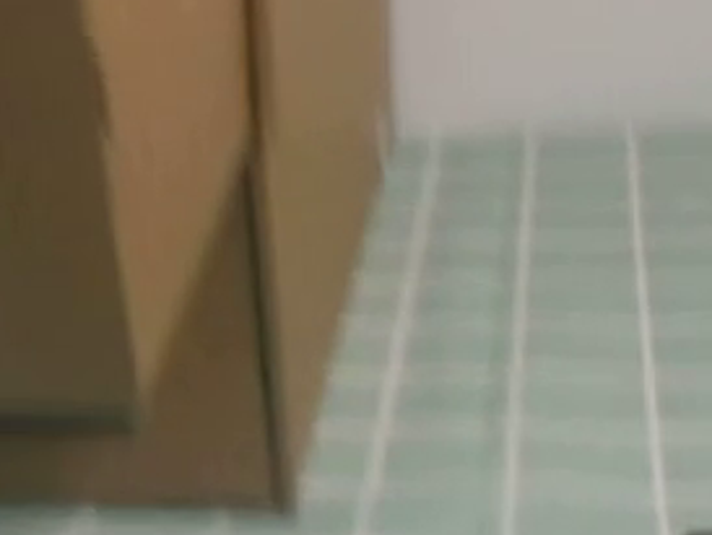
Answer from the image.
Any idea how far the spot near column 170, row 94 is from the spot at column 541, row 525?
229 mm

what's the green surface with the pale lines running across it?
it looks like a tiled floor.

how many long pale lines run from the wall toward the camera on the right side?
there are three of them.

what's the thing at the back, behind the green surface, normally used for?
enclosing or dividing a room

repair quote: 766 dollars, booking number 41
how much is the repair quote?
the repair quote is 766 dollars.

